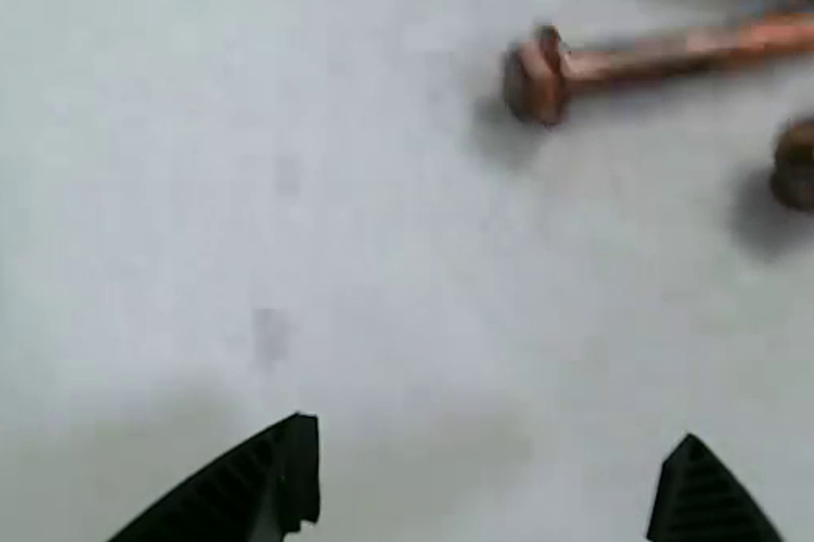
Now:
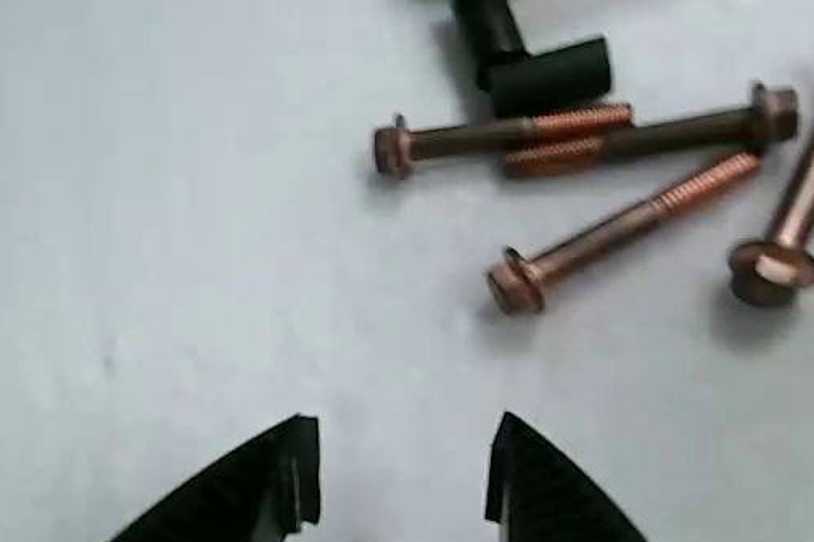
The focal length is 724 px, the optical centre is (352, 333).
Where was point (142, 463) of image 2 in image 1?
[7, 144]
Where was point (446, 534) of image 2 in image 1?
[364, 339]
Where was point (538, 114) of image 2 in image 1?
out of view
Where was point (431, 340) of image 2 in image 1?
[417, 117]
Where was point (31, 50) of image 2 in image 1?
out of view
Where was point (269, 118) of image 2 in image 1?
out of view
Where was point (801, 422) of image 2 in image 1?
[785, 335]
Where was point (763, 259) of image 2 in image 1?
out of view
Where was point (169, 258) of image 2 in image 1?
out of view
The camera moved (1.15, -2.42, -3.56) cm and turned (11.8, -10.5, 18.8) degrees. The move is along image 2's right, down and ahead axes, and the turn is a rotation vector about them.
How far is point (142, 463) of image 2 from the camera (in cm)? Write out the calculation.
Same point in image 1: (7, 144)
Lens distortion: small
With the camera's turn undone = (7, 144) rotated by (-11.8, 10.5, -18.8) degrees = (146, 392)
Disparity in y = 392 − 463 = -71 px
Pixels from centre = 392 − 333 = 59 px
Depth = (focal length × move down − pixels from centre × move ahead) / disparity = (724 × (-2.42) − 59 × (-3.56)) / (-71) = (-1752.08 − (-210.04)) / (-71) = -1542.04 / (-71) = 21.7 cm
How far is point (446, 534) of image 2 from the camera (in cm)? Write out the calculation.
Same point in image 1: (364, 339)
Lens distortion: small
With the camera's turn undone = (364, 339) rotated by (-11.8, 10.5, -18.8) degrees = (525, 463)
Disparity in x = 525 − 446 = 79 px
Pixels from centre = 525 − 352 = 173 px
Depth = (focal length × move right − pixels from centre × move ahead) / disparity = (724 × 1.15 − 173 × (-3.56)) / 79 = (832.6 − (-615.88)) / 79 = 1448.48 / 79 = 18.3 cm
